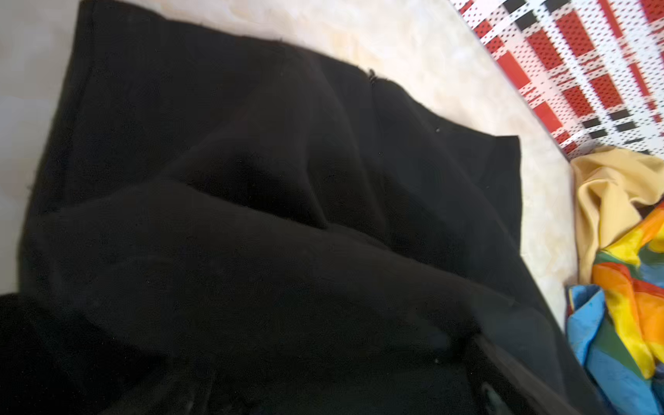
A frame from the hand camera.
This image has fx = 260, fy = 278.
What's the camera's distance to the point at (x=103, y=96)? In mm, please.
101 millimetres
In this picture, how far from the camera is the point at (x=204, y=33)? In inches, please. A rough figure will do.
5 inches
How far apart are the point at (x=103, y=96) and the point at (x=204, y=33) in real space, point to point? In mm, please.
59 millimetres
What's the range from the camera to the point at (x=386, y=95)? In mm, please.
204 millimetres
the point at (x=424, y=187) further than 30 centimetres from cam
no
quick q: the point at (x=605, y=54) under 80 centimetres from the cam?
yes
